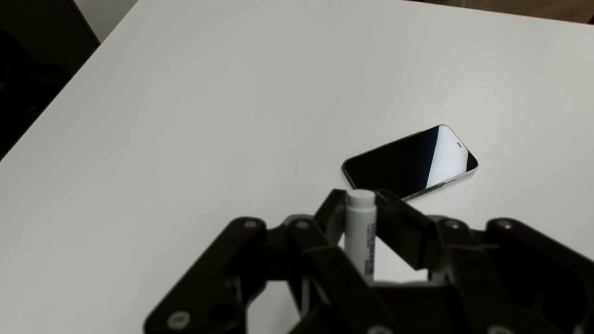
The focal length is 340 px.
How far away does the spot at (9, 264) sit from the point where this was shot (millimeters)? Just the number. 364
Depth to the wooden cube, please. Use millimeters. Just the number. Can't see any wooden cube
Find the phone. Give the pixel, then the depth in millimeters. (401, 163), 405 mm
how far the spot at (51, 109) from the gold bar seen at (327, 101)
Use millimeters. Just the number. Gold bar not found
